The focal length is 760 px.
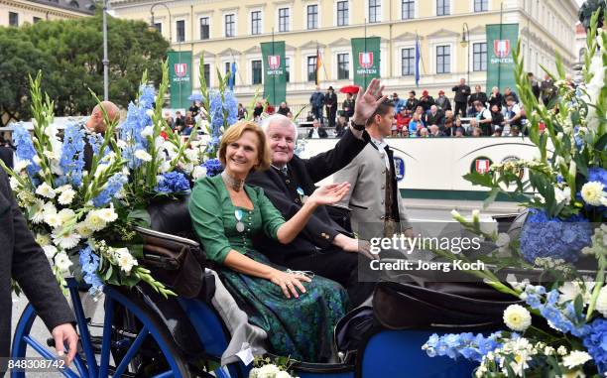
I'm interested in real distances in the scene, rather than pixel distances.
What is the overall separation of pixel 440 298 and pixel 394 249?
256mm

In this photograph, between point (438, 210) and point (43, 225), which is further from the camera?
point (438, 210)

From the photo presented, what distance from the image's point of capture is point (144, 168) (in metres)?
4.14

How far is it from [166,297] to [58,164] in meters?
0.98

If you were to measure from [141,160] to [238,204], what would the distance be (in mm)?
611

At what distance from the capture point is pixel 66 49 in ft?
180

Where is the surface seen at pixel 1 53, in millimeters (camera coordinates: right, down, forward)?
(-20918, -9411, 52312)

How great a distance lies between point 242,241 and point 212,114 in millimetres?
1508

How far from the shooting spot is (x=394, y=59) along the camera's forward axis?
63094 millimetres

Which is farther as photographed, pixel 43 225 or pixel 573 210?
pixel 43 225

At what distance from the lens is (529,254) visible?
2.61m

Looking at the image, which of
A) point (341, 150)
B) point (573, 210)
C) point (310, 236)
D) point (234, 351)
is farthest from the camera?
point (341, 150)

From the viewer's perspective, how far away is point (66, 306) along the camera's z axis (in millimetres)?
2611

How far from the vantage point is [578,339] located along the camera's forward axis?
2.44m

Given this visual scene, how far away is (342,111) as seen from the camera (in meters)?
25.3

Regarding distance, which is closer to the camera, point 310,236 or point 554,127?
point 554,127

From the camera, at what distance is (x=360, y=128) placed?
16.7 feet

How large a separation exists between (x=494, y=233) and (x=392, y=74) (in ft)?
201

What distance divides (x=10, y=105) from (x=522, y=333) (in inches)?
2131

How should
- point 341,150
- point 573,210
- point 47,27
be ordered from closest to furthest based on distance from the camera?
point 573,210 → point 341,150 → point 47,27

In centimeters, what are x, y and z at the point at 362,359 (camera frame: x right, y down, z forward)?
(23, 67, 295)

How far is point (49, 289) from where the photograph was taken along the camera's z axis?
2.57 m

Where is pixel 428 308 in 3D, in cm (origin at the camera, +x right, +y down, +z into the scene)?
(46, 43, 275)
